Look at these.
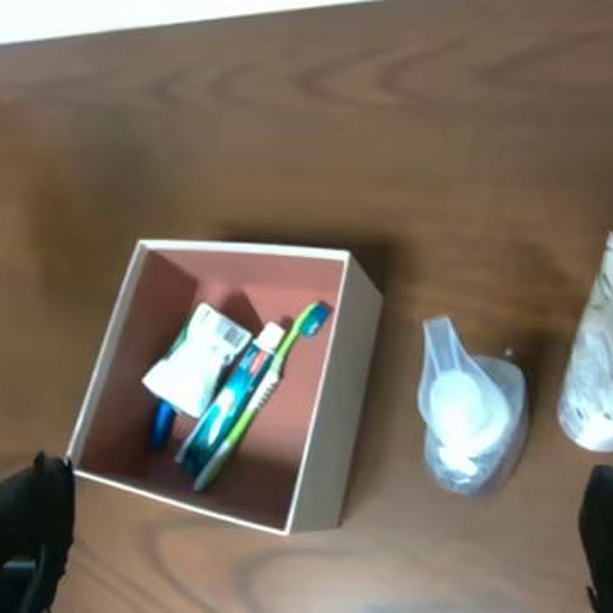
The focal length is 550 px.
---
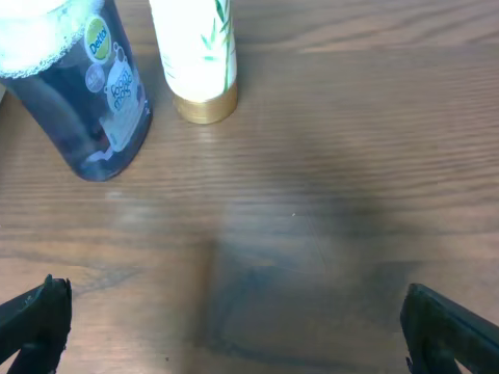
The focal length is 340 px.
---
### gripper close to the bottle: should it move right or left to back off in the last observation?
Right.

